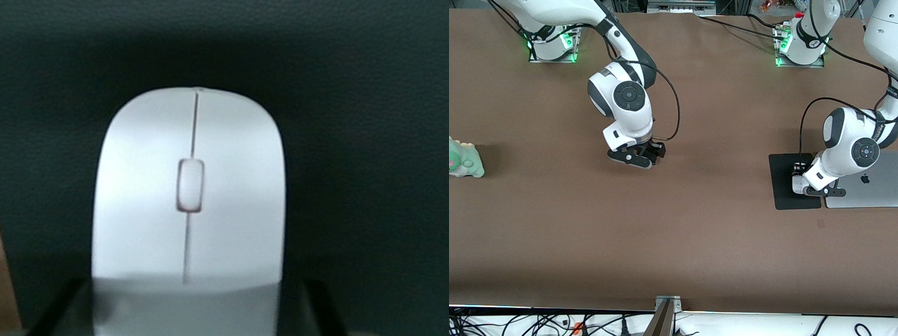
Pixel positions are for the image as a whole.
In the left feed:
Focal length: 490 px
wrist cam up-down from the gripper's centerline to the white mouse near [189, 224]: 32 mm up
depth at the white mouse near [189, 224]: 145 mm
